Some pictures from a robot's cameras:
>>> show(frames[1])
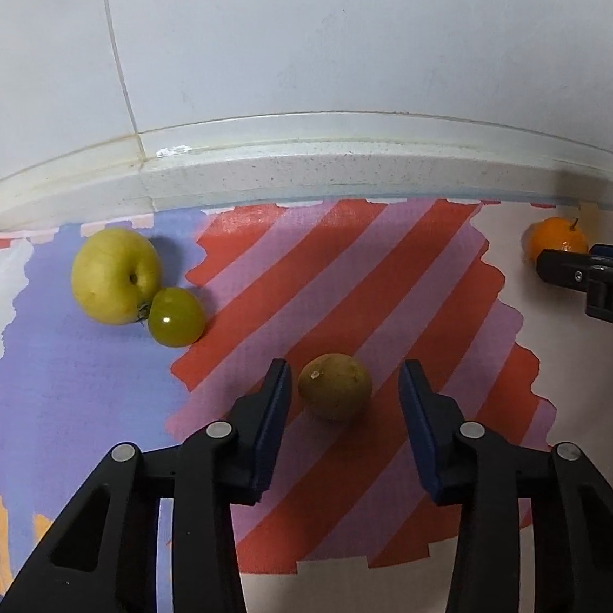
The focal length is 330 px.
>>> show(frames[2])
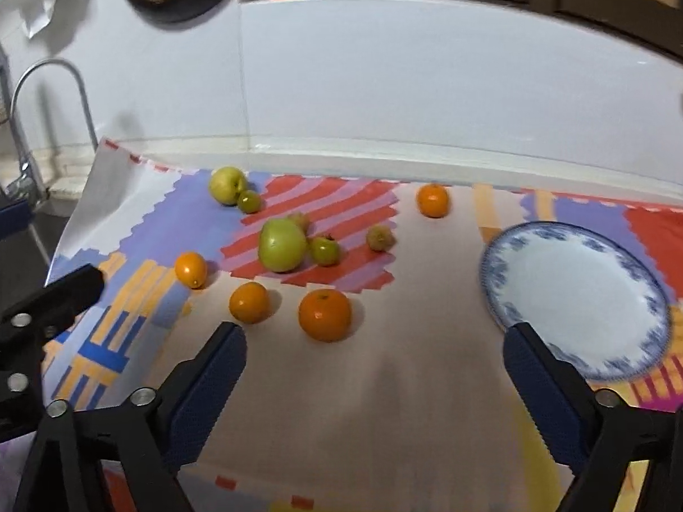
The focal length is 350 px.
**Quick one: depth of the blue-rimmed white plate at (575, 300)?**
29.2 centimetres

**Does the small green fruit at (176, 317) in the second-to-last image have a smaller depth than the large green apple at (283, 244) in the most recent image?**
yes

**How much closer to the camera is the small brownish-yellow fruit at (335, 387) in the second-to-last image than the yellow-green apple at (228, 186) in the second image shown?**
27.1 centimetres

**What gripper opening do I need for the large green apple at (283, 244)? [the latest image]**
4.5 centimetres

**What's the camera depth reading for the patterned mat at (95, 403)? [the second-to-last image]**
12.1 centimetres

